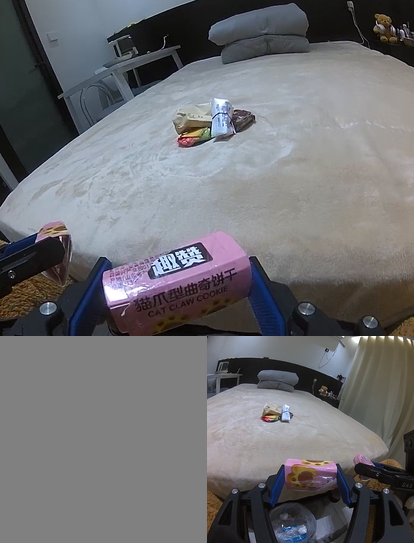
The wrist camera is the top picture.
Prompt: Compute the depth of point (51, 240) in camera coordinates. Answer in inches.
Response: About 4.8 in.

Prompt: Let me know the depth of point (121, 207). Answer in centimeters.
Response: About 34.4 cm.

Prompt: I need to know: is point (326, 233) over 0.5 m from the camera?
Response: No.

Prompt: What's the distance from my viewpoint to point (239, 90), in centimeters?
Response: About 68.8 cm.

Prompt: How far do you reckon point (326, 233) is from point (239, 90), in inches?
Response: About 21.9 in.

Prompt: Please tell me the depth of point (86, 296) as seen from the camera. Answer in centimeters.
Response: About 7.2 cm.

